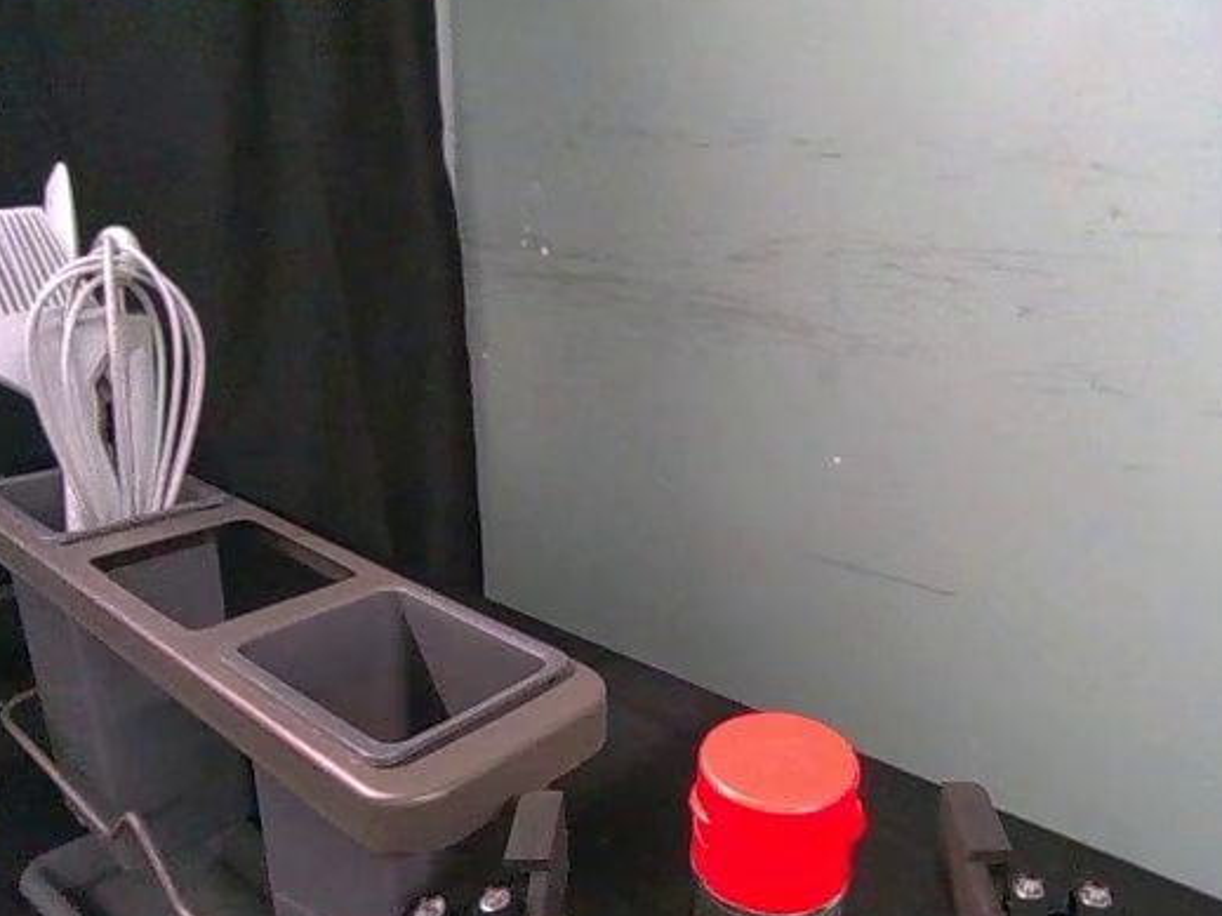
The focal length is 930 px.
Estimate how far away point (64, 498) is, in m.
0.30
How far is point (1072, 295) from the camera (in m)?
0.62
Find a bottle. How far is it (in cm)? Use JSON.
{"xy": [775, 808], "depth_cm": 15.3}
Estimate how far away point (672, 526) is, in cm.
89.0
